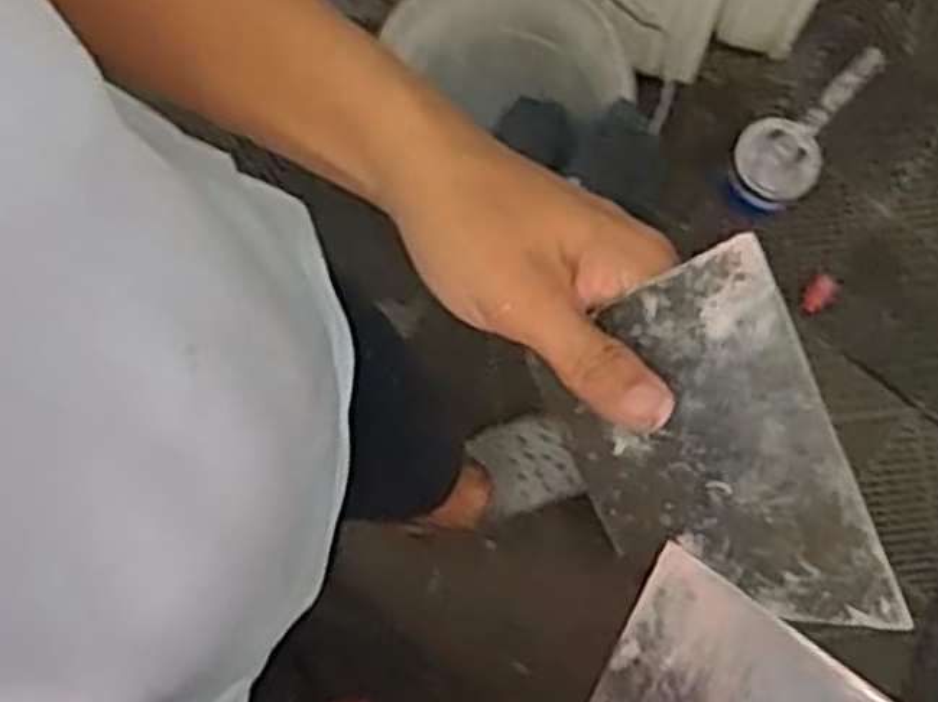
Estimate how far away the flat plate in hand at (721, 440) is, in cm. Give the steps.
Opposite edges: (735, 234), (904, 631)
True size ~ 15.1 cm
Apparent size = sqrt((904 - 735)**2 + (631 - 234)**2) = 431 px
Focal length ~ 1120 px
Depth = focal length * true size / apparent size = 1120 * 15.1 / 431 = 39.2 cm
